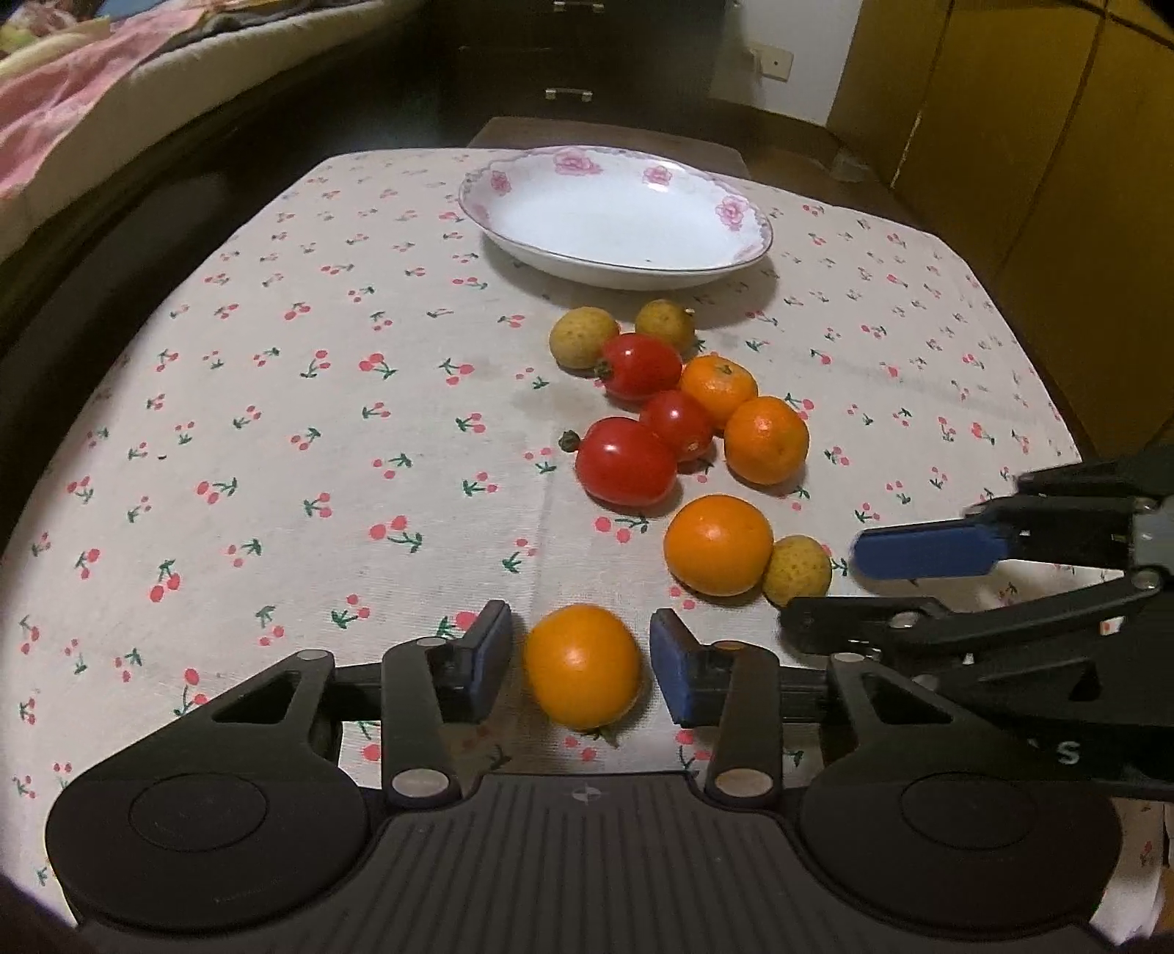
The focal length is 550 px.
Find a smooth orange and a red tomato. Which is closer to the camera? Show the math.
Smooth orange: pixel (719, 541), depth ~ 16.7 cm
Red tomato: pixel (674, 415), depth ~ 20.2 cm
Depths: 16.7 < 20.2
Closer: smooth orange
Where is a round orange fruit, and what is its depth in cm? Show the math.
Location: (580, 657)
Edge pixels: (555, 611), (611, 722)
Span in the image = sqrt((611 - 555)**2 + (722 - 611)**2) = 124 px
Physical span ~ 3.3 cm
Depth = focal length * physical span / span in the image = 550 * 3.3 / 124 = 14.6 cm
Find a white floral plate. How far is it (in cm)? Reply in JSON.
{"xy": [605, 216], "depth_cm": 32.4}
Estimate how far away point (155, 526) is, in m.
0.17
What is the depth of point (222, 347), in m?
0.23
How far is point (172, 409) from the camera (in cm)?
20.0
